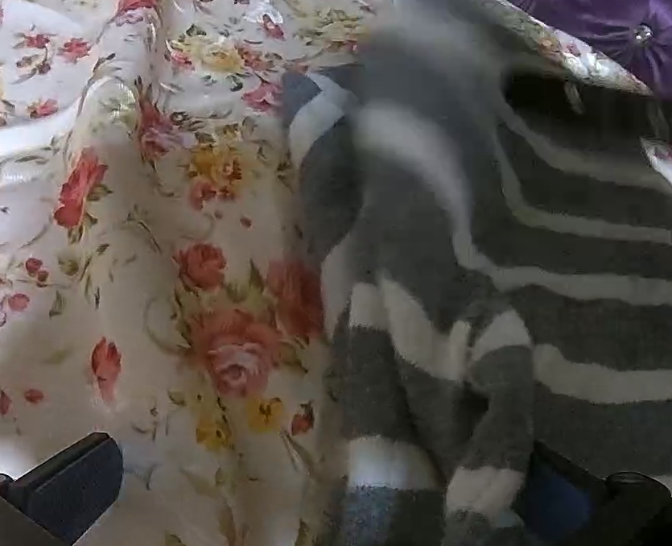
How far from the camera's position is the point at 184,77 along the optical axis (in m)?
0.23

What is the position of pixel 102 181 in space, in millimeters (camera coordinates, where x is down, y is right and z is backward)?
(-26, -65, -158)

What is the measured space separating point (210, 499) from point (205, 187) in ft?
0.33

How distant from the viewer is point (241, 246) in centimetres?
18.0

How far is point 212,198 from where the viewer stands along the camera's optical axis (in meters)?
0.19

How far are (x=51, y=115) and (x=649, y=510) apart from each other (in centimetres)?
20.2

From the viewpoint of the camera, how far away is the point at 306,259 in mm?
188

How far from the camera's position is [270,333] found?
16.9 cm

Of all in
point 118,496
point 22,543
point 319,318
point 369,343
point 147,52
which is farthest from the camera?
point 147,52

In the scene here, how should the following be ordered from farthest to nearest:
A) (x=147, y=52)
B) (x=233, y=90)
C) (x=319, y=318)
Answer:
(x=233, y=90) → (x=147, y=52) → (x=319, y=318)

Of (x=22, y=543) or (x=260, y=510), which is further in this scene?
(x=260, y=510)

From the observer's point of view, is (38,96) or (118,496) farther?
(38,96)

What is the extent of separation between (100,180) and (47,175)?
28 millimetres

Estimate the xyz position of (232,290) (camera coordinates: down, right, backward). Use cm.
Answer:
(0.5, -3.0, -17.2)

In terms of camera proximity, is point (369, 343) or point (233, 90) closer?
point (369, 343)

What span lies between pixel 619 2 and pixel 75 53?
41.6 centimetres

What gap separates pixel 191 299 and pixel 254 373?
0.03 meters

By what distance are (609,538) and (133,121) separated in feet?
0.56

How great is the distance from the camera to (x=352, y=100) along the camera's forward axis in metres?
0.21

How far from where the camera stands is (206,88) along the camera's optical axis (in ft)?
0.75

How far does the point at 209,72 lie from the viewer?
9.35 inches

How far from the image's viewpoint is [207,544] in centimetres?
13.0

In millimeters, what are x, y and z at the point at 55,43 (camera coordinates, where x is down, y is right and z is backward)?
(-95, -112, -212)
